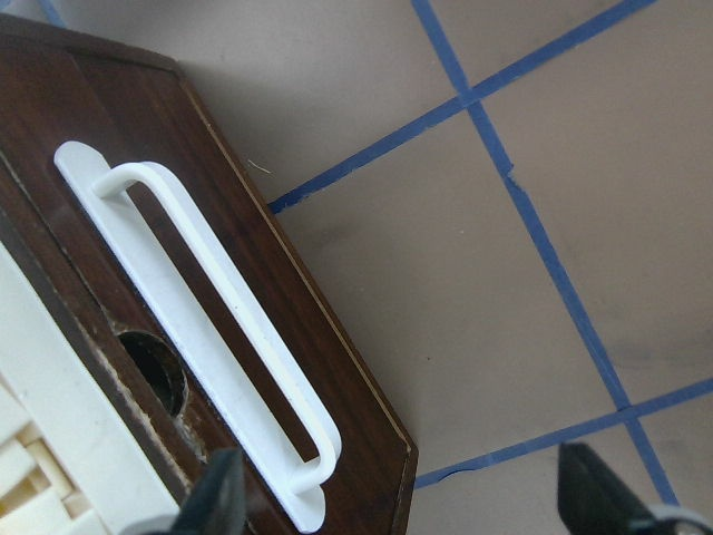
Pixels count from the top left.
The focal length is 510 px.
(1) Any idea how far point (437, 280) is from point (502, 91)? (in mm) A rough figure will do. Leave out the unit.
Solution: 134
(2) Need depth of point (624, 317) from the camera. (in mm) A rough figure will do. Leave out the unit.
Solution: 348
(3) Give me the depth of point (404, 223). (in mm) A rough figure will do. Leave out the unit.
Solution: 366
